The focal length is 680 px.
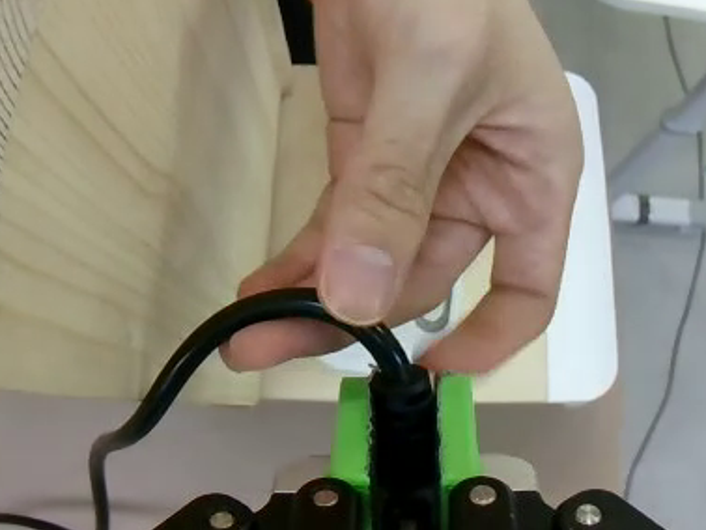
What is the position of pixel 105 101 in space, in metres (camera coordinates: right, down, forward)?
(-0.056, -0.036, 0.141)

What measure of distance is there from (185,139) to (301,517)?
14.2cm

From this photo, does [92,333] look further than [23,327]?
Yes

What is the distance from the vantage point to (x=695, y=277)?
1.31m

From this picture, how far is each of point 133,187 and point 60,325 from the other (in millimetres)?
49

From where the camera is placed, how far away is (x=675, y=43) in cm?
145.4

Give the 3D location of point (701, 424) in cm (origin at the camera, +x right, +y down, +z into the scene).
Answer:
(71.5, 33.8, 124.6)

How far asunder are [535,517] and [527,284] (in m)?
0.10

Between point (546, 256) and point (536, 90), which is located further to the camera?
point (546, 256)

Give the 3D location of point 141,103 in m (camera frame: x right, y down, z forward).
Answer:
(-0.055, -0.041, 0.164)

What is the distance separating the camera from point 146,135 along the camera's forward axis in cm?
17.2

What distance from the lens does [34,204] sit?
0.373ft

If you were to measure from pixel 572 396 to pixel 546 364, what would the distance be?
2.3 centimetres

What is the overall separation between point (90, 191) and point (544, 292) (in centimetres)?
12.9

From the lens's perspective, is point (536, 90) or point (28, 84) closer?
point (28, 84)

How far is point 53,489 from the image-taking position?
398mm

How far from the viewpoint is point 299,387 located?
360mm

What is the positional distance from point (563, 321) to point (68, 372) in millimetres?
292

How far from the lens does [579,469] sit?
0.40 meters

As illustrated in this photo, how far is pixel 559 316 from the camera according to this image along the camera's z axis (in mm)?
364

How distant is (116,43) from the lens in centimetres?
14.4

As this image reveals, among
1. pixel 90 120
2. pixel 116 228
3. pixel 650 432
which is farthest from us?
pixel 650 432

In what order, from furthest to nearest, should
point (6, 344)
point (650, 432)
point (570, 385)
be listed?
point (650, 432) → point (570, 385) → point (6, 344)
